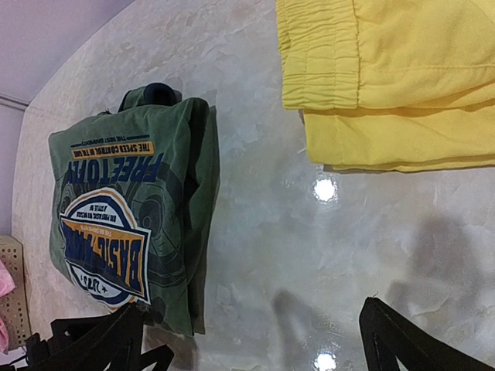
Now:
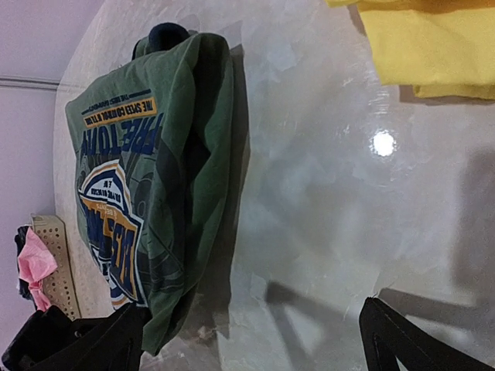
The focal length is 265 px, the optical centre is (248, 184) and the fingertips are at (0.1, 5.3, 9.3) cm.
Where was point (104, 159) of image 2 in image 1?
[92, 187]
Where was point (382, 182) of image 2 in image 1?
[310, 221]
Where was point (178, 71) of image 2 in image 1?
[179, 125]
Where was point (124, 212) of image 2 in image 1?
[124, 227]
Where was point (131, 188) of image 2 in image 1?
[133, 207]
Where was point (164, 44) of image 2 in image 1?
[155, 99]
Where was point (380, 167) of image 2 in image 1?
[308, 211]
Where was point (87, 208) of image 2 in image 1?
[70, 229]
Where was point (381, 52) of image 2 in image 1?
[312, 143]
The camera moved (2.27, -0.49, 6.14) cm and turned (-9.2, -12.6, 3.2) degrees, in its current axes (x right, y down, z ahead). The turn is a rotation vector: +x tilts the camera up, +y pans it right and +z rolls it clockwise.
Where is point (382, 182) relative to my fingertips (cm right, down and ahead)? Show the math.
In image 1: (310, 221)
Lens distortion: too large to triangulate
Estimated depth ≈ 10.2 cm
Right of the camera ≈ 5.6 cm
Down from the camera ≈ -0.1 cm
Offset = (right, down, depth) - fingertips = (5.6, -0.1, 10.2) - (0.1, 5.3, 9.3) = (5.5, -5.4, 0.9) cm
Would the fingertips close on that exact spot? no
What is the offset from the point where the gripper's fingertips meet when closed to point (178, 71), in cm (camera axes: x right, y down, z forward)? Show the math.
In image 1: (179, 125)
Lens distortion: significant, but it mostly cancels in the depth
Corrected for the turn = (179, 125) rotated by (9.2, 12.6, -3.2) degrees = (233, 84)
Disparity in x = 233 - 178 = 55 px
Pixels from centre = 233 - 248 = -15 px
Depth = (focal length * move right - pixels from centre * move ahead) / disparity = (265 * 2.27 - (-15) * 6.14) / 55 = (601.55 - (-92.1)) / 55 = 693.65 / 55 = 12.6 cm
Right of the camera ≈ -3.7 cm
Down from the camera ≈ -5.9 cm
Offset = (right, down, depth) - fingertips = (-3.7, -5.9, 12.6) - (0.1, 5.3, 9.3) = (-3.8, -11.2, 3.3) cm
Would the fingertips close on that exact spot? no
